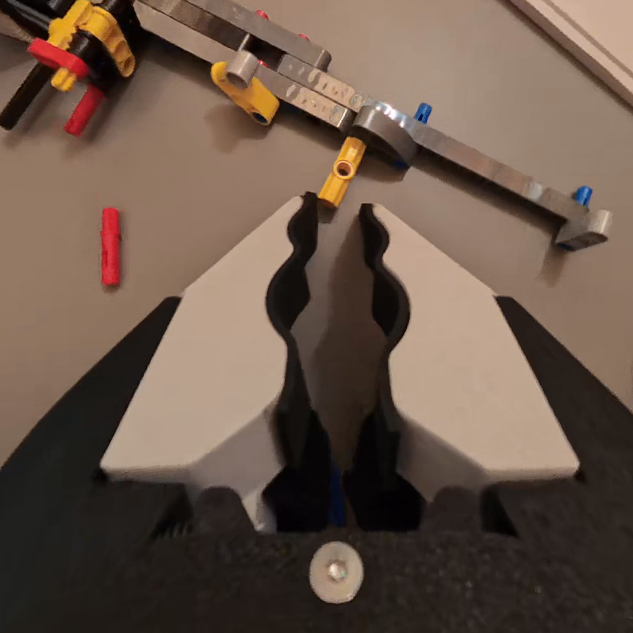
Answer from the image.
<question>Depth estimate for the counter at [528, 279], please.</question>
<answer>Close to 6 inches.</answer>
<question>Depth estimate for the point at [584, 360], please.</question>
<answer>Close to 6 inches.</answer>
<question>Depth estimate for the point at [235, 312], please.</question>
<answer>Close to 4 inches.</answer>
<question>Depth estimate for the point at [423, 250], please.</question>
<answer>Close to 4 inches.</answer>
